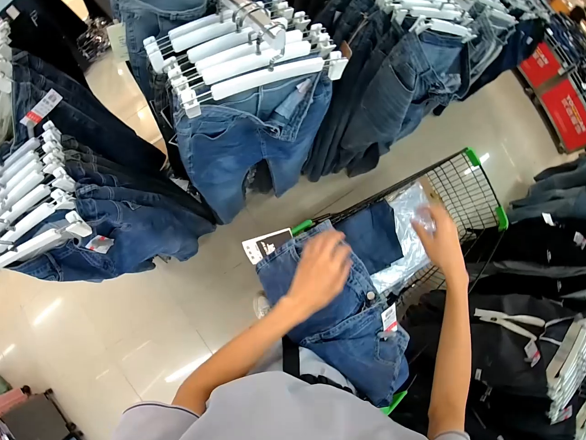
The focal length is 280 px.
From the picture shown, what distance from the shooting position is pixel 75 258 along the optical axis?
0.535m

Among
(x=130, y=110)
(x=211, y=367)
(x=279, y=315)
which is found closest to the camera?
(x=211, y=367)

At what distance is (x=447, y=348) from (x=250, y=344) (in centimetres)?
34.6

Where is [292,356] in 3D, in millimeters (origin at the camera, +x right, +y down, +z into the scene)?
(4, 255, 481)

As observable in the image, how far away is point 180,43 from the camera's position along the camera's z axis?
1.343ft

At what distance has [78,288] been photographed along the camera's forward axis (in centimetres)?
145.4

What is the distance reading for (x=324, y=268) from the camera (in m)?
0.464

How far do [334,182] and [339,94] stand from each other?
2.791 ft

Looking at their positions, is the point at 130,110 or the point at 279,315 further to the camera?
the point at 130,110

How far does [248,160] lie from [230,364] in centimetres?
54.2

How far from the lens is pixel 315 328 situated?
1.811 ft

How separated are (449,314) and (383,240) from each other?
2.251 ft

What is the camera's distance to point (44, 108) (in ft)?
1.100

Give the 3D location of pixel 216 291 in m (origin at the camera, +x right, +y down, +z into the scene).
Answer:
(-0.412, 0.391, 1.445)

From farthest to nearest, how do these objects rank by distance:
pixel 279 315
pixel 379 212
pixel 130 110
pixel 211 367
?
pixel 130 110, pixel 379 212, pixel 279 315, pixel 211 367

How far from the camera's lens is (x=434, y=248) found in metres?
0.451

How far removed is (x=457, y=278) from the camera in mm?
417

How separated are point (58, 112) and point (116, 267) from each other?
1.498 ft

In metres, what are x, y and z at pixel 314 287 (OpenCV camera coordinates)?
(0.037, 0.112, 0.454)

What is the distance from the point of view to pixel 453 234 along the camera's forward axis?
442mm

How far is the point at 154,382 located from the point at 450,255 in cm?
168.0

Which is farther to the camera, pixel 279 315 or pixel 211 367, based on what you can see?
pixel 279 315
